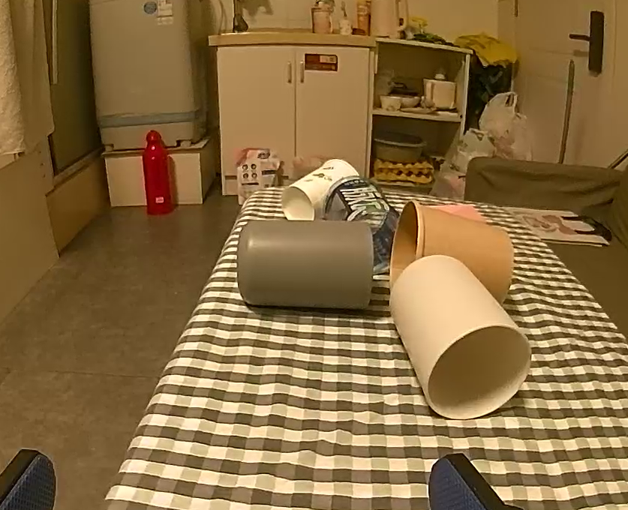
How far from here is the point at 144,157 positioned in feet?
6.383

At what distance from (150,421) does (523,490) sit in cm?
22.3

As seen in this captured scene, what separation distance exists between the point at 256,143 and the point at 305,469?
206.9 centimetres

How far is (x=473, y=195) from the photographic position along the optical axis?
1.346m

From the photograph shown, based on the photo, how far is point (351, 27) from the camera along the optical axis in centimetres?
212.6

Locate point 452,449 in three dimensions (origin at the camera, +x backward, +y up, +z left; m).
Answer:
(-0.242, -0.108, -0.083)

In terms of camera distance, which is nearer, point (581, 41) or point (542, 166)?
point (542, 166)

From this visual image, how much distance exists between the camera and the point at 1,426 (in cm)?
81.8

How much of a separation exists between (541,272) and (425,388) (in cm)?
29.5

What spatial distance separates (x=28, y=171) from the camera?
53.86 inches

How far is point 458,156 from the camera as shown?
218.9 cm

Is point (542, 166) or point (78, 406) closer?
point (78, 406)

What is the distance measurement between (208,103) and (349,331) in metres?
2.074

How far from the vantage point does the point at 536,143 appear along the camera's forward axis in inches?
80.16

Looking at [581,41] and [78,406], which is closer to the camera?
[78,406]

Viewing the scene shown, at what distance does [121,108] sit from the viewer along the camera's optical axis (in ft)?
6.394

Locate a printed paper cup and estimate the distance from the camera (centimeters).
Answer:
(318, 187), 51.5 centimeters

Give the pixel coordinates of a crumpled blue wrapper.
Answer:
[359,206]

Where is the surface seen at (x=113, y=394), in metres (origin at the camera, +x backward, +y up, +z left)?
(-0.966, -0.318, 0.463)
